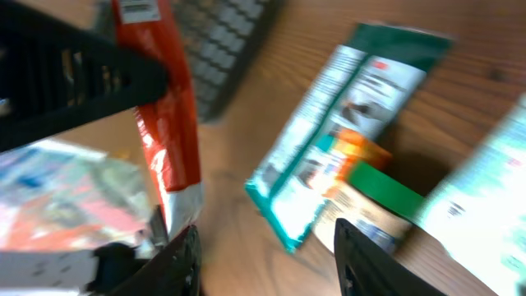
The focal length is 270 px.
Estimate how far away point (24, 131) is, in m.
0.105
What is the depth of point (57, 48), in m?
0.108
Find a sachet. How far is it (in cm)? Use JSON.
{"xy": [168, 131], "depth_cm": 12.4}
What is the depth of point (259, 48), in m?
0.553
